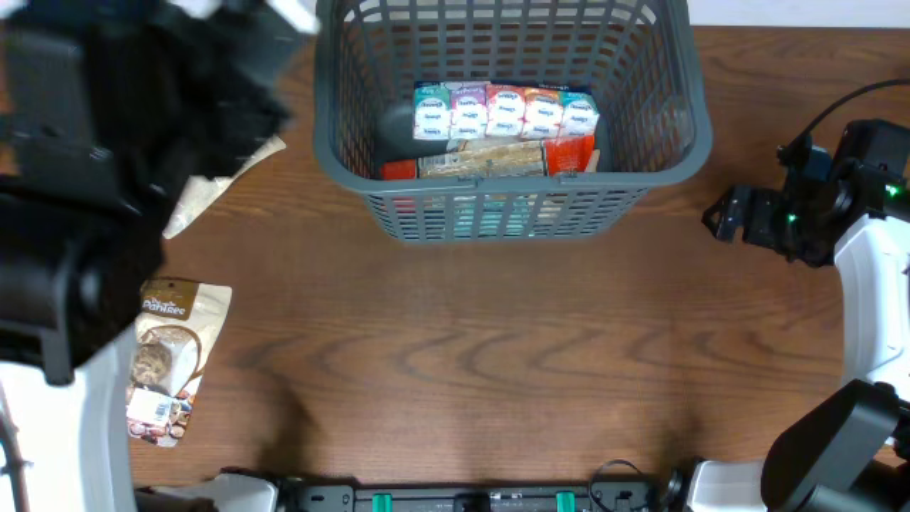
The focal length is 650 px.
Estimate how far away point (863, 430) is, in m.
0.421
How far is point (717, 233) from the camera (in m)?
0.755
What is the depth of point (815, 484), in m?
0.445
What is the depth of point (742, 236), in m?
0.736
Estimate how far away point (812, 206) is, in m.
0.663
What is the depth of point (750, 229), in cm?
72.9
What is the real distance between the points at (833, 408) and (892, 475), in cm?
7.4
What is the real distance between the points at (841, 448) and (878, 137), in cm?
33.3
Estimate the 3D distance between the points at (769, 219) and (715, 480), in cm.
29.2
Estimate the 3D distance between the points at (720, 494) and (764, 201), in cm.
32.2
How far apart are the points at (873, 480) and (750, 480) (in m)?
0.134
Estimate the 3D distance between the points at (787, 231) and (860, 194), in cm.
14.7
